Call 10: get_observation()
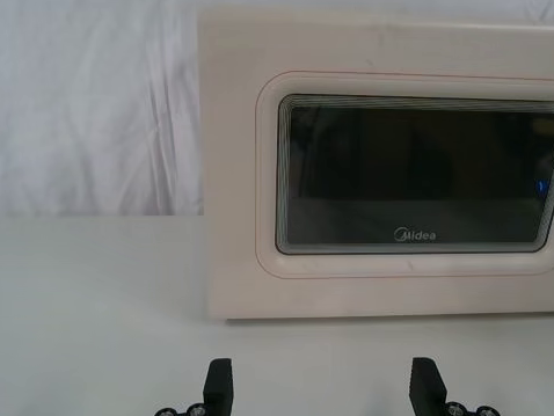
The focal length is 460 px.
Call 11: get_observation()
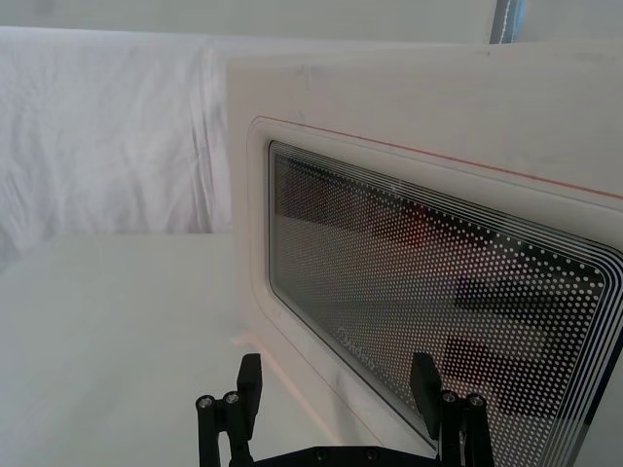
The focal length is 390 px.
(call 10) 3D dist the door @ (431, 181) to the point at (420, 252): 6 cm
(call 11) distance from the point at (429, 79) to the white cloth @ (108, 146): 62 cm
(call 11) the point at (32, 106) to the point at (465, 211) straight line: 70 cm
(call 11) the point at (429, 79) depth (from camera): 16 cm
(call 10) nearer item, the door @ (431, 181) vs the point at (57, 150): the door @ (431, 181)
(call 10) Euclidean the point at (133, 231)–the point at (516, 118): 46 cm
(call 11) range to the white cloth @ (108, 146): 64 cm
